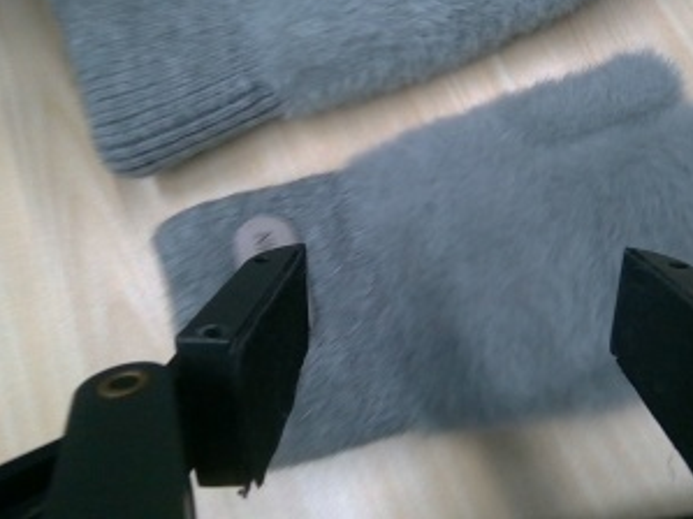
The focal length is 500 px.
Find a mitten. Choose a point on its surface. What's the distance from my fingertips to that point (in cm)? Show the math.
Where the fingertips would meet: at (451, 279), depth ≈ 11.2 cm
Mitten: at (471, 225), depth ≈ 14.8 cm
Ahead = object depth - fingertip depth = 14.8 - 11.2 = 3.6 cm
Right of the fingertips ≈ 0.9 cm
Down from the fingertips ≈ -1.3 cm
Total distance = sqrt(ahead^2 + right^2 + down^2) = sqrt(3.6^2 + 0.9^2 + (-1.3)^2) = 3.9 cm
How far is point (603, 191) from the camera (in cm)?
15.2
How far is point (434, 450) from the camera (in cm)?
15.7
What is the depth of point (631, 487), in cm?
15.1
